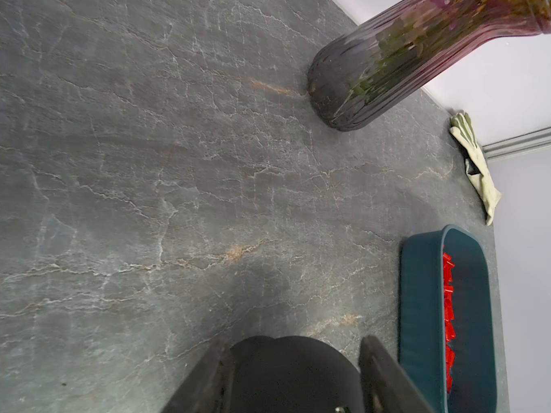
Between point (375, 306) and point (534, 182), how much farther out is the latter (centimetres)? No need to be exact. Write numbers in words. thirty centimetres
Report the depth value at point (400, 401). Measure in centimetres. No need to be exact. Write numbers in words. seven centimetres
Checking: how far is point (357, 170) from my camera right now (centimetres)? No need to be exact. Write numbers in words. thirty-seven centimetres
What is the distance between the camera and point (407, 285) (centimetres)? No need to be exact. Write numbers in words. thirty-seven centimetres
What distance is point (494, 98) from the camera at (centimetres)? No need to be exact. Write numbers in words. fifty-seven centimetres
